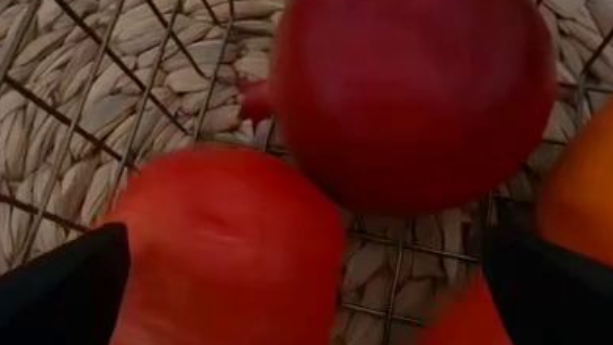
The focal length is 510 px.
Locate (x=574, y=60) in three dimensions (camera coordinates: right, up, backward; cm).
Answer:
(10.9, 4.6, -21.2)

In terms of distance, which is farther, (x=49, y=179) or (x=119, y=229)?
(x=49, y=179)

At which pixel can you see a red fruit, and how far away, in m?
(212, 275), 0.119 m

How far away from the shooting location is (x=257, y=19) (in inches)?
8.70

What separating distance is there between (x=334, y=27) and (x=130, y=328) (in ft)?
0.293

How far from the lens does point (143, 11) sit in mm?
223

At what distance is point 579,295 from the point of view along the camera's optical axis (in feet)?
0.272

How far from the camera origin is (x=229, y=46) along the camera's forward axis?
0.712 ft

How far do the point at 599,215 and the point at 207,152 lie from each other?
0.103 metres

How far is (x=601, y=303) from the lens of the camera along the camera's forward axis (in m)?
0.079

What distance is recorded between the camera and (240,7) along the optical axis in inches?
8.78

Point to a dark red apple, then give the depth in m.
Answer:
(411,76), 0.123 m

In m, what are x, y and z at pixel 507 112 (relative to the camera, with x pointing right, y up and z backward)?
(0.048, 0.015, -0.126)

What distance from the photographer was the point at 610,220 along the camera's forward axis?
0.133m

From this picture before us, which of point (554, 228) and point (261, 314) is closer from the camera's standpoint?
point (261, 314)

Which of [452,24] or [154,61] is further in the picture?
[154,61]

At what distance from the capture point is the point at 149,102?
0.687 ft

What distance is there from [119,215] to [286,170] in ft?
0.149

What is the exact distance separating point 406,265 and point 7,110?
17.6cm
